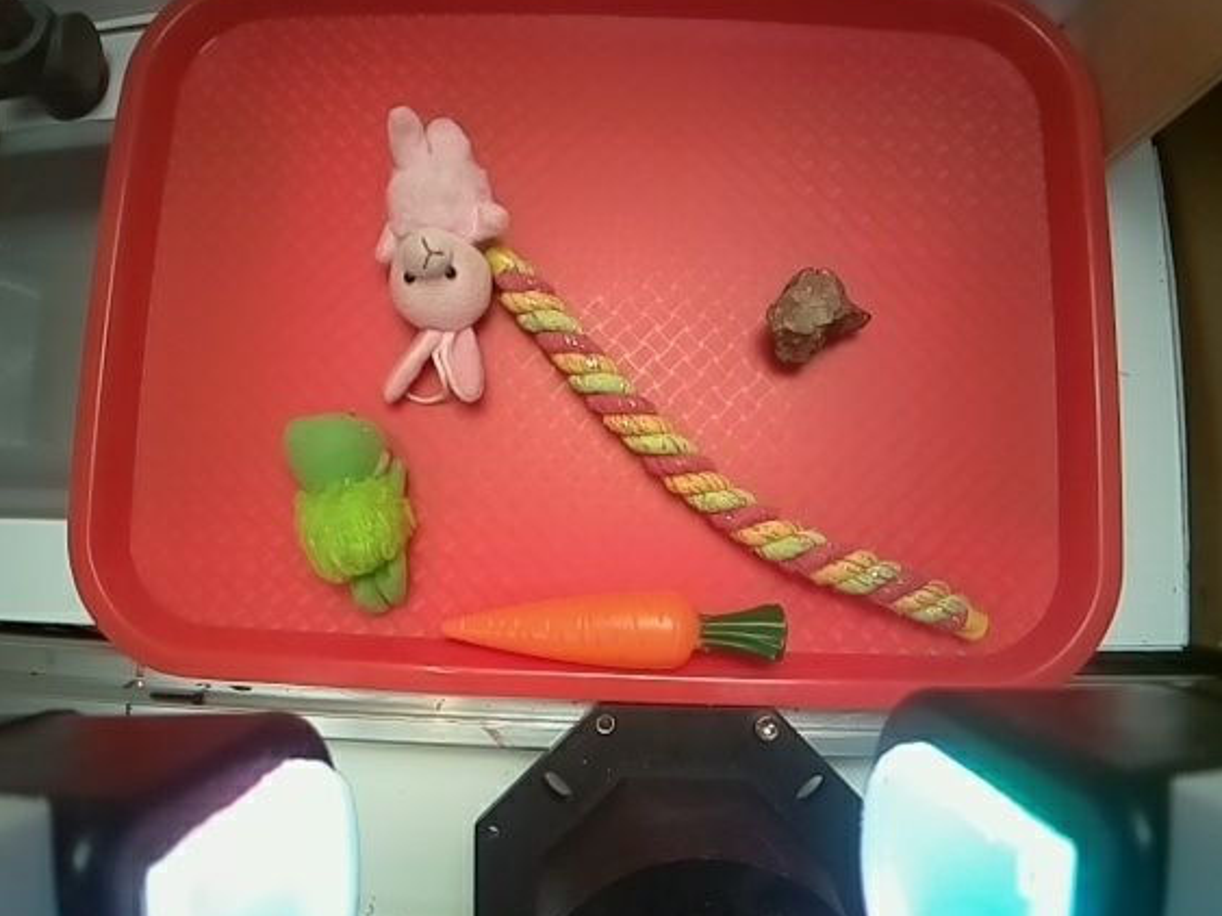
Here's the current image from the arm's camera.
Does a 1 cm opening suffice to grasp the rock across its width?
No
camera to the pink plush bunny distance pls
27.0 cm
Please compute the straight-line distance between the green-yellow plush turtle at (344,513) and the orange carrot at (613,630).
10.9 cm
